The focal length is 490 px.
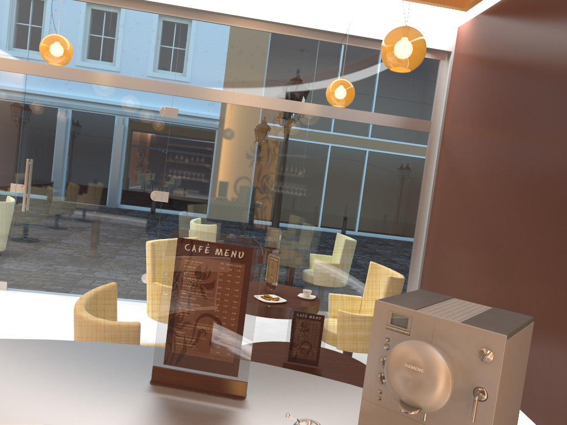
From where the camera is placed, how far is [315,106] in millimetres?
5963

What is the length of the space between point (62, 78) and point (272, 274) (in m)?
3.43

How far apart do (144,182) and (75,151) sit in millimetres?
848

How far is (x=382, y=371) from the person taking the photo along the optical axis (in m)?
1.05

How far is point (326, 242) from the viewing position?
6.13 m

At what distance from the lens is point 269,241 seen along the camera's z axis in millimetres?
6038

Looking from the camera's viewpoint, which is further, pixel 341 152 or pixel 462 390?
pixel 341 152

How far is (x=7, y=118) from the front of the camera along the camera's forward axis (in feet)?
18.3

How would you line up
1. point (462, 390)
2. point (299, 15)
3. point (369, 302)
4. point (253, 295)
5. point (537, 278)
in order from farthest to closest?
point (299, 15) > point (369, 302) > point (537, 278) > point (253, 295) > point (462, 390)

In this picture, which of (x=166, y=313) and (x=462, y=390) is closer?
(x=462, y=390)

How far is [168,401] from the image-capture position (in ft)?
3.94

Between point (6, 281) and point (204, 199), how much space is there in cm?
247

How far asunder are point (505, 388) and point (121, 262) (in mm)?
5441

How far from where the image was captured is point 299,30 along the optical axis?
5.87 meters

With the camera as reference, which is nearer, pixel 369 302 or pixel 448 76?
pixel 369 302

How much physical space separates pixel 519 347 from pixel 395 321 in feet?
0.82

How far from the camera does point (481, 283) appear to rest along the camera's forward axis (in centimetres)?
479

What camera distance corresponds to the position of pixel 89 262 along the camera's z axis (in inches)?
229

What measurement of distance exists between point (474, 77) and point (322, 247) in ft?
8.59

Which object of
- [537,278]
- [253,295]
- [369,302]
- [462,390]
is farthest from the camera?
[369,302]

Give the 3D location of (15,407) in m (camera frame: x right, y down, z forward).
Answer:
(-0.59, 0.43, 1.09)

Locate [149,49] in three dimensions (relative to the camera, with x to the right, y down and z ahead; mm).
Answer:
(-1551, -1892, 5696)

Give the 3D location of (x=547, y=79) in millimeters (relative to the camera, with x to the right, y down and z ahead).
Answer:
(2205, -1110, 4094)
